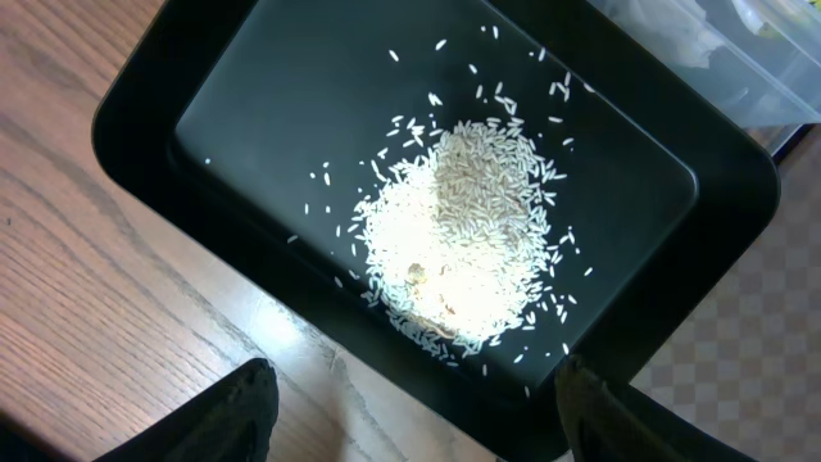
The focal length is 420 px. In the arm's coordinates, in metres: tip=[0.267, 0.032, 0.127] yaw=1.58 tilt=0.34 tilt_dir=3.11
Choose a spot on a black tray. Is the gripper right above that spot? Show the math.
Black tray: pixel (261, 102)
Spot straight below the gripper: (408, 265)
Error right in the image ≈ -0.078 m
Error up in the image ≈ 0.086 m
Image right, in the arm's axes = (cos(yaw), sin(yaw)) = (cos(1.58), sin(1.58)) = (-0.009, 1.000)
Image up, in the arm's axes = (-sin(yaw), cos(yaw)) = (-1.000, -0.009)
Move = error right × image right + error up × image up = -0.078 × (-0.009, 1.000) + 0.086 × (-1.000, -0.009) = (-0.085, -0.079) m
Target = tip + move = (0.267, 0.032) + (-0.085, -0.079) = (0.182, -0.047) m
Length of the move = √((-0.085)² + (-0.079)²) = 0.116 m
Lined up (within 0.02 m)? 0.116 ≥ 0.02, so no
